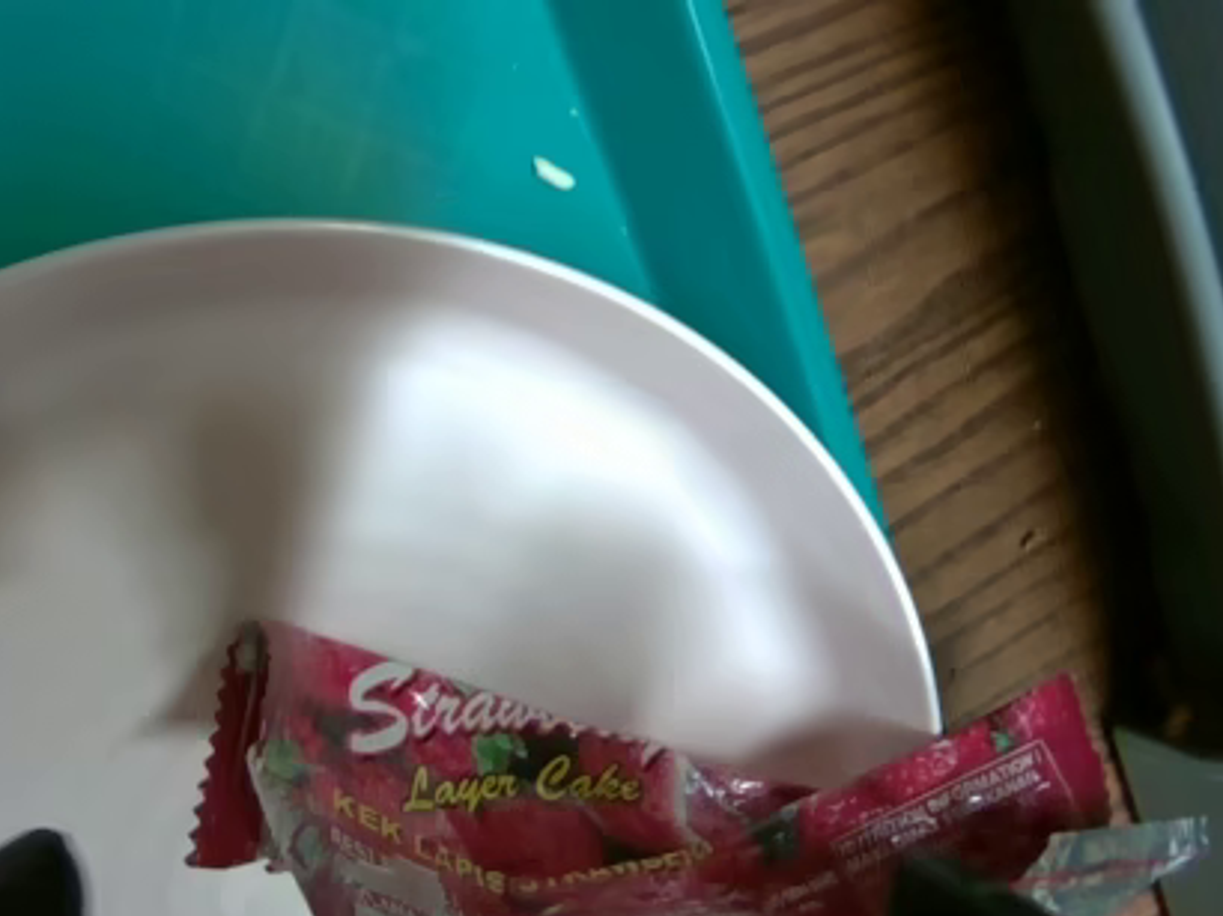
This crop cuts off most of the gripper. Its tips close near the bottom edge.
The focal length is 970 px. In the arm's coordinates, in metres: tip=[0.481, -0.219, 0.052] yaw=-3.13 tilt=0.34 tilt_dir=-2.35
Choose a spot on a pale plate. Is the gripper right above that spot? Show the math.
Pale plate: pixel (126, 508)
Where the gripper would land: (396, 692)
Gap right in the picture ≈ -0.036 m
Gap up in the picture ≈ 0.029 m
Picture right, in the arm's axes = (cos(yaw), sin(yaw)) = (cos(-3.13), sin(-3.13)) = (-1.000, -0.012)
Picture up, in the arm's axes = (-sin(yaw), cos(yaw)) = (0.012, -1.000)
Move = gap right × picture right + gap up × picture up = -0.036 × (-1.000, -0.012) + 0.029 × (0.012, -1.000) = (0.036, -0.029) m
Target = tip + move = (0.481, -0.219) + (0.036, -0.029) = (0.517, -0.248) m
Length of the move = √(0.036² + (-0.029)²) = 0.046 m
Lined up (within 0.02 m)? 0.046 ≥ 0.02, so no
